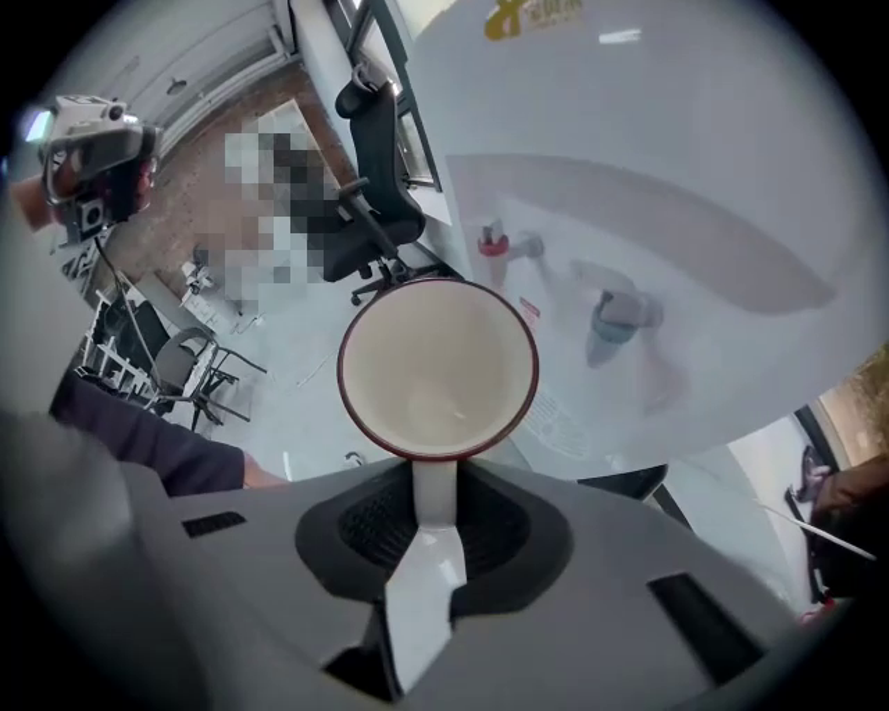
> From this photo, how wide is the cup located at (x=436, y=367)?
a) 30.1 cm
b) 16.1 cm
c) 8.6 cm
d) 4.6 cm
c)
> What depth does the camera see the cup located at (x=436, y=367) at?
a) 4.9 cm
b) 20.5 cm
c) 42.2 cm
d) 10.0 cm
d)
